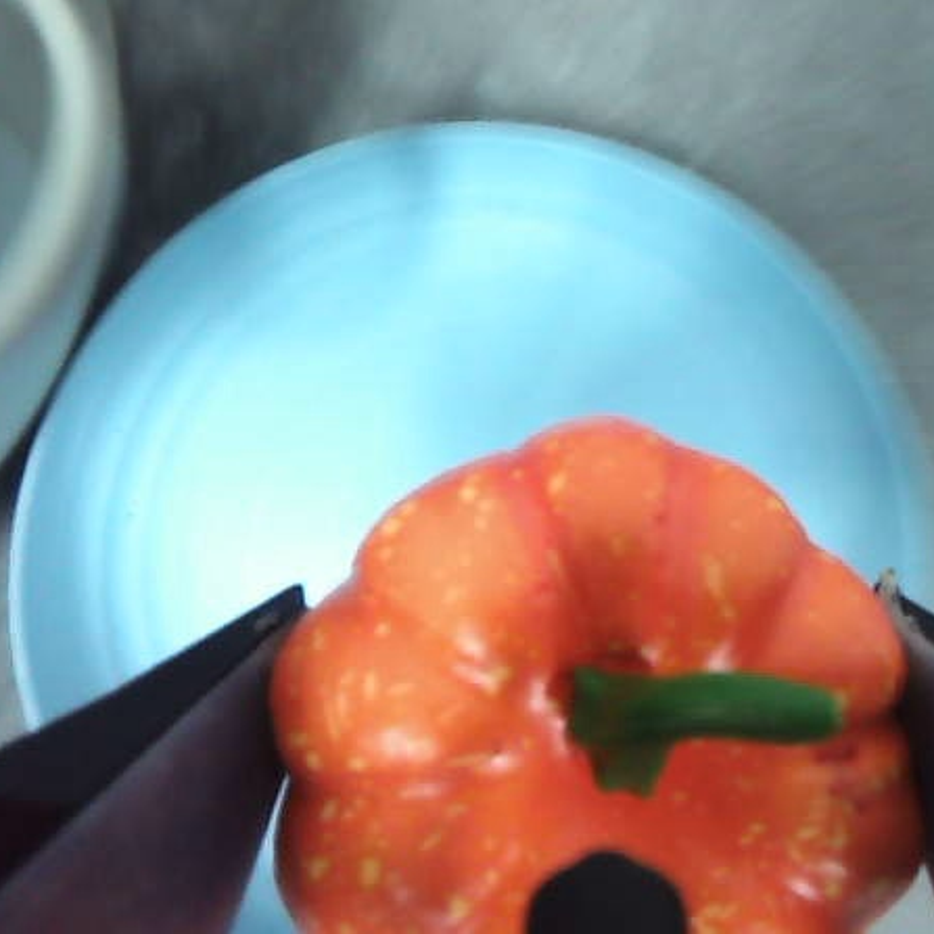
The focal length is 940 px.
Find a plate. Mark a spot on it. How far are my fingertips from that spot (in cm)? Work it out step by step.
Where the fingertips would meet: at (590, 611), depth ≈ 13.4 cm
Plate: at (423, 295), depth ≈ 23.2 cm
Ahead = object depth − fingertip depth = 23.2 − 13.4 = 9.8 cm
Right of the fingertips ≈ -4.1 cm
Down from the fingertips ≈ -5.9 cm
Straight-line distance = √(ahead² + right² + down²) = √(9.8² + (-4.1)² + (-5.9)²) = 12.2 cm
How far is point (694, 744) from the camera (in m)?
0.10
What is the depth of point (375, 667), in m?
0.10
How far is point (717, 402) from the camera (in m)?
0.24
